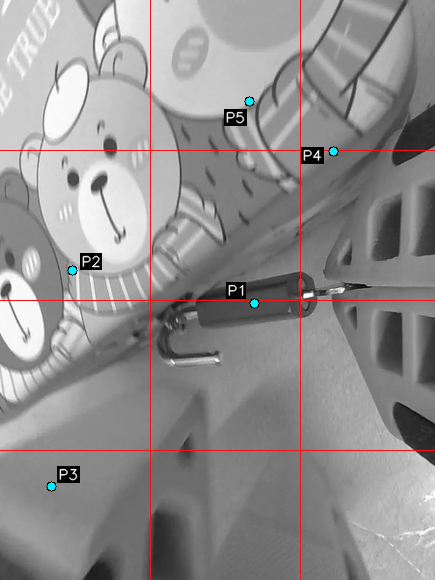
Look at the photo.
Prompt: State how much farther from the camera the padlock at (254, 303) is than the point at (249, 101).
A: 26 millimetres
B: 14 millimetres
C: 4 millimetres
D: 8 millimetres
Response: A

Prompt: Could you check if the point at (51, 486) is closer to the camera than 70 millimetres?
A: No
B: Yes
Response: B

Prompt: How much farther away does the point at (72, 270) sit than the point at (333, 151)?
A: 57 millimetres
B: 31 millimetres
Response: B

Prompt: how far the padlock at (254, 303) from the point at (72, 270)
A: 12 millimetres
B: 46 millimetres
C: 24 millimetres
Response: B

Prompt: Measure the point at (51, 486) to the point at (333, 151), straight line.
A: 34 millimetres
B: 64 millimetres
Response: B

